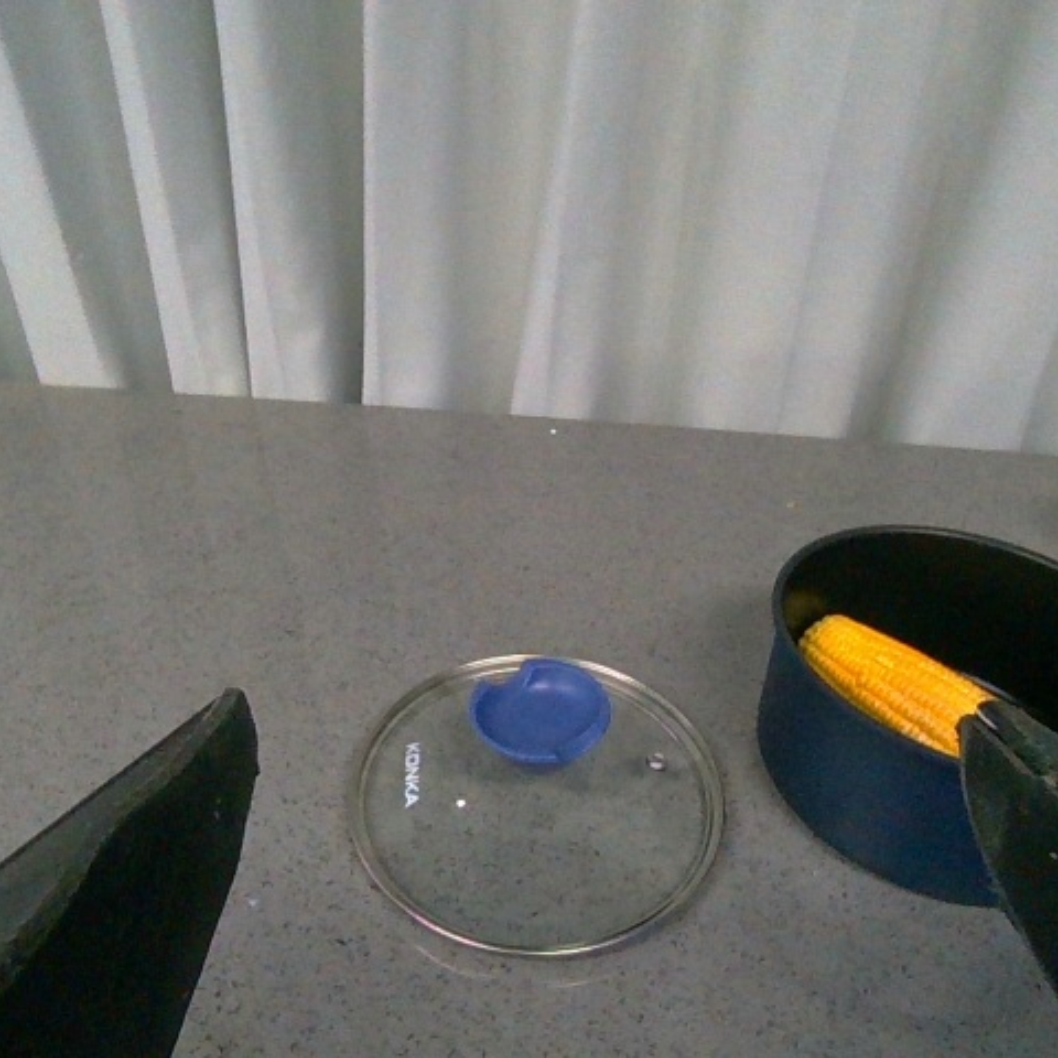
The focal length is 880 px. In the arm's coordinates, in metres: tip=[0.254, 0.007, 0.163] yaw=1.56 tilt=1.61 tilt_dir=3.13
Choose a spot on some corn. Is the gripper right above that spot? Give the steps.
Corn: at (909, 693)
Where the gripper would land: below the image
Error right in the image ≈ 0.166 m
Error up in the image ≈ 0.225 m
Image right, in the arm's axes = (cos(yaw), sin(yaw)) = (cos(1.56), sin(1.56)) = (0.011, 1.000)
Image up, in the arm's axes = (-sin(yaw), cos(yaw)) = (-1.000, 0.011)
Move = error right × image right + error up × image up = 0.166 × (0.011, 1.000) + 0.225 × (-1.000, 0.011) = (-0.223, 0.168) m
Target = tip + move = (0.254, 0.007) + (-0.223, 0.168) = (0.031, 0.175) m
Distance to move = √((-0.223)² + 0.168²) = 0.279 m
Lined up (within 0.02 m)? 0.279 ≥ 0.02, so no
